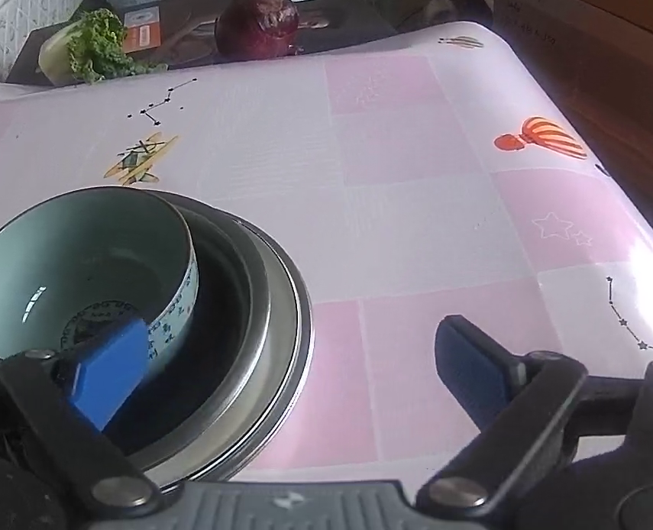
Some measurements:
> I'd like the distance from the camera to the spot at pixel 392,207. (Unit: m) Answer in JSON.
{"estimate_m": 0.369}
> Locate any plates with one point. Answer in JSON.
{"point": [282, 329]}
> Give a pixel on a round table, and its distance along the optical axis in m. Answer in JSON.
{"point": null, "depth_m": null}
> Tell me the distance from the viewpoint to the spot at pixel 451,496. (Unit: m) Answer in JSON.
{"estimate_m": 0.060}
